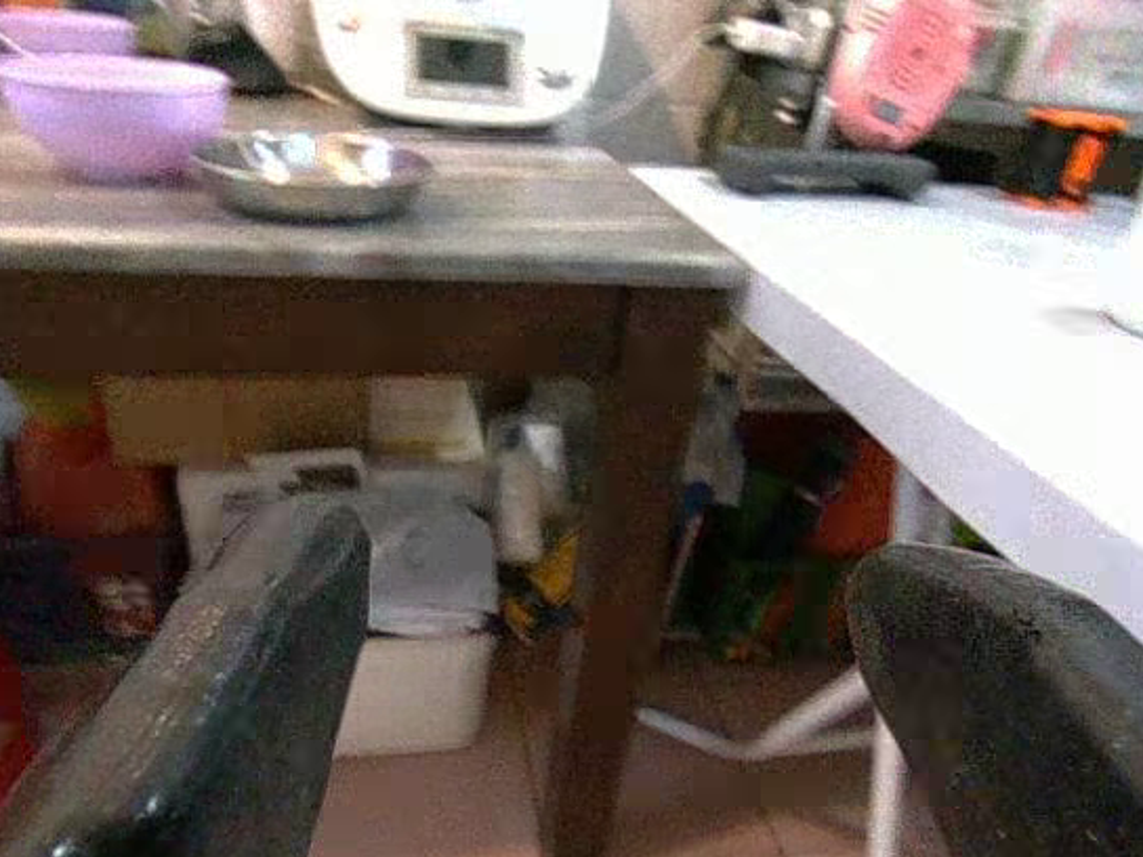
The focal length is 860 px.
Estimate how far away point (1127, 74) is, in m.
0.91
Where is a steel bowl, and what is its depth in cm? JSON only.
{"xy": [267, 190], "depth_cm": 50.6}
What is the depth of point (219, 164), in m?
0.56
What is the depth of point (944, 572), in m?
0.09
